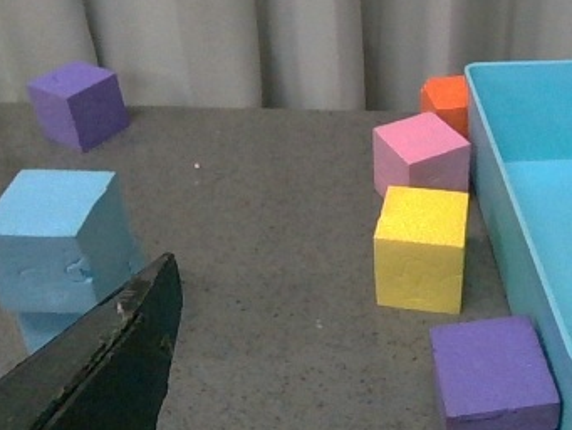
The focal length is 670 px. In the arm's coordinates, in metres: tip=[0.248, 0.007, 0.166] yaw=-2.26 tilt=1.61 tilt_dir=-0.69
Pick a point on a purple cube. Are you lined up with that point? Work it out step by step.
Purple cube: pixel (499, 403)
Going straight down, the gripper lands: below the image
Gap right in the image ≈ 0.042 m
Gap up in the image ≈ 0.154 m
Image right, in the arm's axes = (cos(yaw), sin(yaw)) = (cos(-2.26), sin(-2.26)) = (-0.636, -0.772)
Image up, in the arm's axes = (-sin(yaw), cos(yaw)) = (0.772, -0.636)
Move = gap right × image right + gap up × image up = 0.042 × (-0.636, -0.772) + 0.154 × (0.772, -0.636) = (0.092, -0.130) m
Goal = tip + move = (0.248, 0.007) + (0.092, -0.130) = (0.340, -0.123) m
Length of the move = √(0.092² + (-0.130)²) = 0.159 m
Lined up (within 0.02 m)? 0.159 ≥ 0.02, so no
